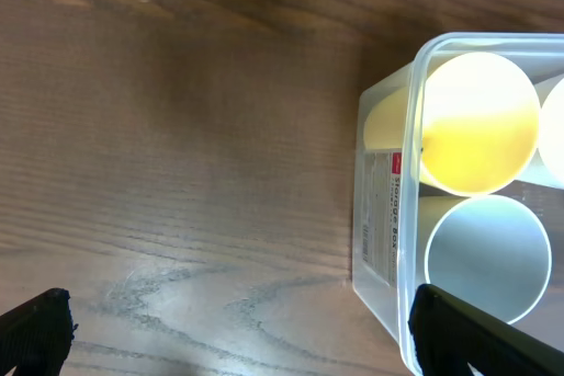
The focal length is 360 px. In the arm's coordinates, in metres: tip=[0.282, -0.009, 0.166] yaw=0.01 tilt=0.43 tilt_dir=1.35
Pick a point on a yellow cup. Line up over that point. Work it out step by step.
Yellow cup: at (481, 100)
Spot straight below the gripper: (209, 214)
Error right in the image ≈ 0.163 m
Error up in the image ≈ 0.078 m
Image right, in the arm's axes = (cos(yaw), sin(yaw)) = (cos(0.01), sin(0.01)) = (1.000, 0.010)
Image up, in the arm's axes = (-sin(yaw), cos(yaw)) = (-0.010, 1.000)
Move = error right * image right + error up * image up = 0.163 * (1.000, 0.010) + 0.078 * (-0.010, 1.000) = (0.162, 0.080) m
Target = tip + move = (0.282, -0.009) + (0.162, 0.080) = (0.444, 0.071) m
Length of the move = sqrt(0.162^2 + 0.080^2) = 0.181 m
Lined up to begin with (within 0.02 m)? 0.181 >= 0.02, so no
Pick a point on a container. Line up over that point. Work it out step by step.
Container: at (546, 54)
Spot straight below the gripper: (209, 214)
Error right in the image ≈ 0.181 m
Error up in the image ≈ 0.099 m
Image right, in the arm's axes = (cos(yaw), sin(yaw)) = (cos(0.01), sin(0.01)) = (1.000, 0.010)
Image up, in the arm's axes = (-sin(yaw), cos(yaw)) = (-0.010, 1.000)
Move = error right * image right + error up * image up = 0.181 * (1.000, 0.010) + 0.099 * (-0.010, 1.000) = (0.180, 0.101) m
Target = tip + move = (0.282, -0.009) + (0.180, 0.101) = (0.462, 0.092) m
Length of the move = sqrt(0.180^2 + 0.101^2) = 0.206 m
Lined up to begin with (within 0.02 m)? 0.206 >= 0.02, so no
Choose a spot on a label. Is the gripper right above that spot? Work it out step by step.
Label: at (381, 163)
Spot straight below the gripper: (209, 214)
Error right in the image ≈ 0.106 m
Error up in the image ≈ 0.039 m
Image right, in the arm's axes = (cos(yaw), sin(yaw)) = (cos(0.01), sin(0.01)) = (1.000, 0.010)
Image up, in the arm's axes = (-sin(yaw), cos(yaw)) = (-0.010, 1.000)
Move = error right * image right + error up * image up = 0.106 * (1.000, 0.010) + 0.039 * (-0.010, 1.000) = (0.106, 0.040) m
Target = tip + move = (0.282, -0.009) + (0.106, 0.040) = (0.388, 0.031) m
Length of the move = sqrt(0.106^2 + 0.040^2) = 0.113 m
Lined up (within 0.02 m)? 0.113 >= 0.02, so no
